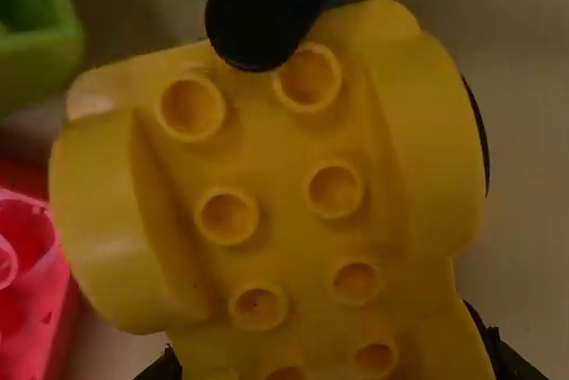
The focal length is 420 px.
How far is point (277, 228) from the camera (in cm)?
6.2
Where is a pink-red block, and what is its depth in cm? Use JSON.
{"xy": [13, 308], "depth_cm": 8.4}
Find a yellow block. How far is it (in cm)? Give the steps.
Location: (288, 200)
Edge pixels: (68, 261), (477, 229)
Apparent size = √((477 − 68)² + (261 − 229)²) = 410 px
Physical size ≈ 5.7 cm
Depth = focal length × physical size ÷ apparent size = 420 × 5.7 ÷ 410 = 5.8 cm
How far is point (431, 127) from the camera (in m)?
0.056
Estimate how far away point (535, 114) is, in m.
0.092
